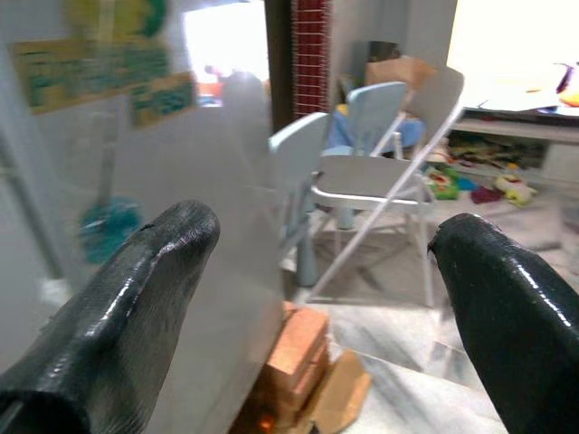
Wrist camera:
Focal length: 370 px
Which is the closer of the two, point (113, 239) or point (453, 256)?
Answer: Point (453, 256).
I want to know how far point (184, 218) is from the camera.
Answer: 88 mm.
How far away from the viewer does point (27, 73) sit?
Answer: 264 mm.
